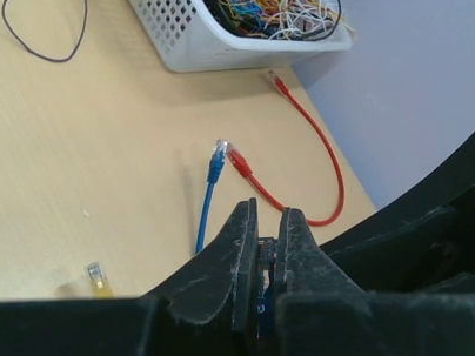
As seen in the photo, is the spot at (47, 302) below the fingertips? Yes.
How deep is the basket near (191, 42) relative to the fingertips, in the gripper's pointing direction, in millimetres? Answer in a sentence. Projected onto the approach axis, the distance from the fingertips to the basket near (191, 42) comes to 312 millimetres.
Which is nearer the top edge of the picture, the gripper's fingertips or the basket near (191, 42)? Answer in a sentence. The basket near (191, 42) is closer to the top edge than the gripper's fingertips.
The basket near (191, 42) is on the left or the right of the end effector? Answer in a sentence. From the hand's current position, the basket near (191, 42) is to the left.
